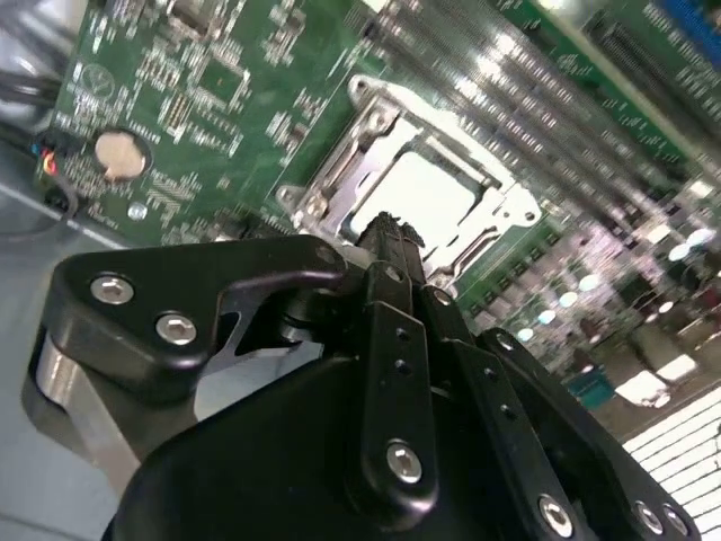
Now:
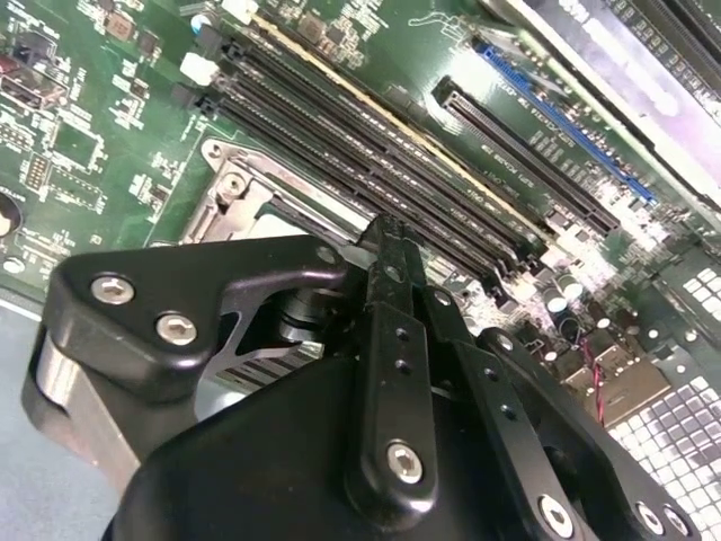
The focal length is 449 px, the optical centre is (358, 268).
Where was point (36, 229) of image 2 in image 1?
[165, 171]
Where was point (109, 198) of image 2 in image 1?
[245, 138]
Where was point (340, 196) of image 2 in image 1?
[479, 136]
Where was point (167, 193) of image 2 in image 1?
[304, 133]
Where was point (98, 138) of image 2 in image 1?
[245, 73]
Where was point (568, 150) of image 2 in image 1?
[711, 89]
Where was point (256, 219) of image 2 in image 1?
[396, 158]
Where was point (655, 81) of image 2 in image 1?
out of view
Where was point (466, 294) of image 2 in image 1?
[585, 242]
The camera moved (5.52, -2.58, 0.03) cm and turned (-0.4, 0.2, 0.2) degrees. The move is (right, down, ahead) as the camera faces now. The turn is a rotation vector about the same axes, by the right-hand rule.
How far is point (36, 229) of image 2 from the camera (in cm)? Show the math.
Same point in image 1: (165, 171)
Lens distortion: small
Corrected for the turn = (165, 171) rotated by (0.4, -0.2, -0.2) degrees = (162, 168)
Shift in x = 162 − 36 = 126 px
Pixels from centre = 162 − 358 = -196 px
Depth = (focal length × move right − pixels from centre × move ahead) ÷ shift = (449 × 5.52 − (-196) × 0.03) ÷ 126 = (2478.48 − (-5.88)) ÷ 126 = 2484.36 ÷ 126 = 19.7 cm
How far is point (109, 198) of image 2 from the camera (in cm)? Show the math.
Same point in image 1: (245, 138)
Lens distortion: small
Corrected for the turn = (245, 138) rotated by (0.4, -0.2, -0.2) degrees = (243, 135)
Shift in x = 243 − 109 = 134 px
Pixels from centre = 243 − 358 = -115 px
Depth = (focal length × move right − pixels from centre × move ahead) ÷ shift = (449 × 5.52 − (-115) × 0.03) ÷ 134 = (2478.48 − (-3.45)) ÷ 134 = 2481.93 ÷ 134 = 18.5 cm
